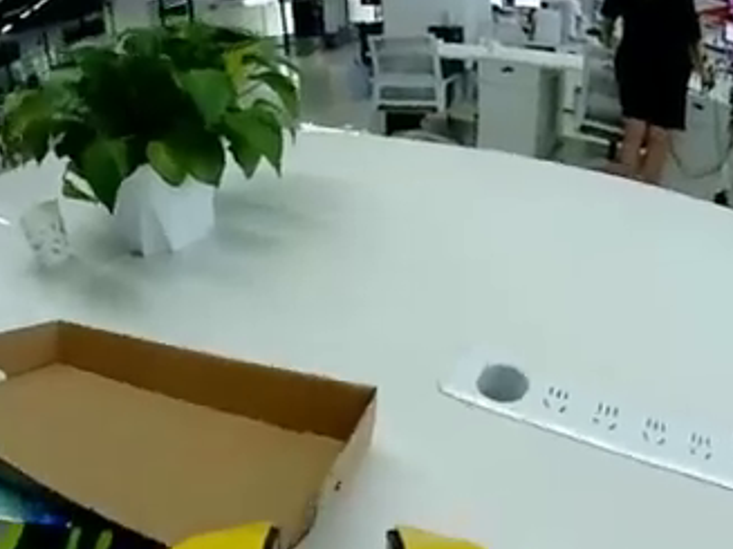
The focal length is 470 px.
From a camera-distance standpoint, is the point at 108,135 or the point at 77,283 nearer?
the point at 108,135

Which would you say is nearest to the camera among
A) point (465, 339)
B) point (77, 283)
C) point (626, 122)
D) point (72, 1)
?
point (465, 339)

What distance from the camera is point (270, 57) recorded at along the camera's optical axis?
1.665ft

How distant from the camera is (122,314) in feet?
1.527

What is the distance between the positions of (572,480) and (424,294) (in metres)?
0.241

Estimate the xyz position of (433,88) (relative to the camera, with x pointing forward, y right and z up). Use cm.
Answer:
(292.8, 45.2, 122.1)

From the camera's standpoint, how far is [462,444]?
0.309 meters

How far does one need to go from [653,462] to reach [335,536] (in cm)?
22.8

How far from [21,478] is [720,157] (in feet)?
10.498

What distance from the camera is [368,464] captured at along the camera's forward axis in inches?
11.78

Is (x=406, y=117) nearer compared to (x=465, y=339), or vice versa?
(x=465, y=339)

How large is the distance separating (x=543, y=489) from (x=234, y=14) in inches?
246.65

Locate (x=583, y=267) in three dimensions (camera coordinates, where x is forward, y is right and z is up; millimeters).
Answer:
(504, 249, 11)

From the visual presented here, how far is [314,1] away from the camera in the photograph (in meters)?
5.176

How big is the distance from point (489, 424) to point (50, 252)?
609mm

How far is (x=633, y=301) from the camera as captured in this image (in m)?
0.442

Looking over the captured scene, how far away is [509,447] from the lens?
0.998ft

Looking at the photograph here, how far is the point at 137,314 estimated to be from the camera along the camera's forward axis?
464mm

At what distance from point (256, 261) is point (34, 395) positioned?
1.005 ft

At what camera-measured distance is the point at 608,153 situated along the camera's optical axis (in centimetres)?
260.8

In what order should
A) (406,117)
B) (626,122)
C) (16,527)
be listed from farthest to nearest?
(406,117) > (626,122) > (16,527)

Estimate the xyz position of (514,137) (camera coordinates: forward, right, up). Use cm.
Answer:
(284.4, 94.8, 87.7)

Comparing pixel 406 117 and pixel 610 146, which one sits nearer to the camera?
pixel 610 146
